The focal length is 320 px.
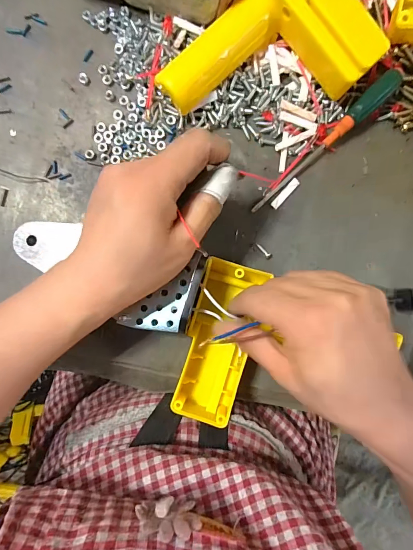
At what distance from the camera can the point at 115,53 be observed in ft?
0.82

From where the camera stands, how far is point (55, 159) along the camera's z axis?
24.8 cm

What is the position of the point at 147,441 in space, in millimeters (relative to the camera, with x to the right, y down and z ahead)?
(-49, 137, 255)

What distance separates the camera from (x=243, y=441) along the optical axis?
0.28 metres

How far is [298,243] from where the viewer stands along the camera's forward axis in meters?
0.26

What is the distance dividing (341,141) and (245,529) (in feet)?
0.94

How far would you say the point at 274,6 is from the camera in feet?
0.76

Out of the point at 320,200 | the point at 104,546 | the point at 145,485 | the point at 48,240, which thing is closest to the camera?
the point at 104,546

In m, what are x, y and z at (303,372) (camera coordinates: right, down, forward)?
(0.052, 0.052, 0.168)

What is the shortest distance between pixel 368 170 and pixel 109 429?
312mm

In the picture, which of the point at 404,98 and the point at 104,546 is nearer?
the point at 104,546

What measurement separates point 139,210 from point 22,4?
0.22 meters

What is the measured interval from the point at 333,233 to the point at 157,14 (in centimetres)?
21.6

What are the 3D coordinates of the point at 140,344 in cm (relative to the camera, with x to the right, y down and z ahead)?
(-5.2, 5.5, 25.1)

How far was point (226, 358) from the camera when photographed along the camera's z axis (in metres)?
0.24

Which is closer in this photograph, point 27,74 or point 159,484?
point 159,484

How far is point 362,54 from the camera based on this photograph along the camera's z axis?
0.23 metres

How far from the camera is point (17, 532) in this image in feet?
0.48

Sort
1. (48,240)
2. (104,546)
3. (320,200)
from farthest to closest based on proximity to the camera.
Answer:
(320,200), (48,240), (104,546)

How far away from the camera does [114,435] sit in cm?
27.4

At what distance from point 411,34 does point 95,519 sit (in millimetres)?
385

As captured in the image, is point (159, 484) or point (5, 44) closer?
point (159, 484)

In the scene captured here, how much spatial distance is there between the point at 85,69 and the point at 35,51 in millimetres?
39
